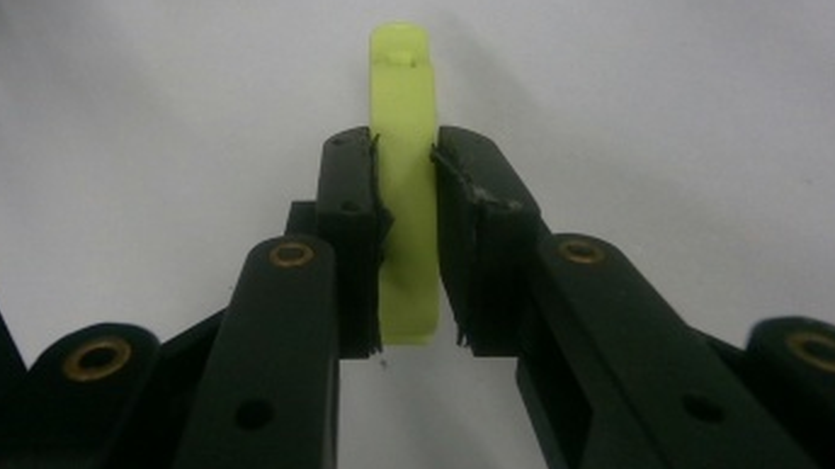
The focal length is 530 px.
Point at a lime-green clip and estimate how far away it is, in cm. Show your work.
Pixel: (404, 110)
Opposite edges: (401, 22), (406, 343)
Size in the image = sqrt((406 - 401)^2 + (343 - 22)^2) = 321 px
True size: about 6.0 cm
Distance from the camera = focal length * true size / size in the image = 530 * 6.0 / 321 = 9.9 cm
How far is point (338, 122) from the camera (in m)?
0.14
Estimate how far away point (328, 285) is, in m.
0.07
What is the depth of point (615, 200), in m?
0.12
